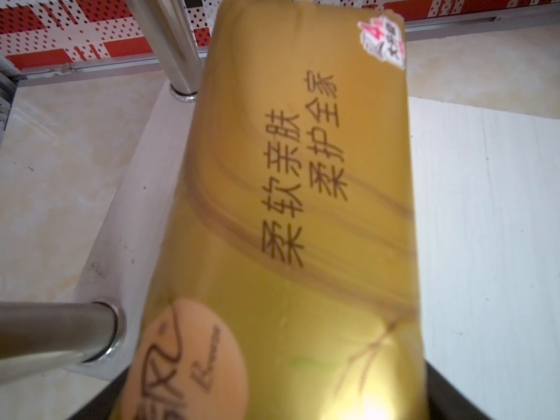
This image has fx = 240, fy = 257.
Of the spot at pixel [478, 388] and the spot at pixel [123, 109], the one sitting further away is the spot at pixel [123, 109].
The spot at pixel [331, 174] appears at a camera distance of 6.4 centimetres.
The estimated depth of the spot at pixel [73, 396] from the camera is 16.7 centimetres.
The segment joining the spot at pixel [61, 42] and the spot at pixel [478, 388] has a length of 46.8 centimetres.
The z-distance from the camera to the spot at pixel [61, 42] is 27.1 centimetres.
Measured from the camera, the spot at pixel [495, 370] is 11.9 centimetres away.
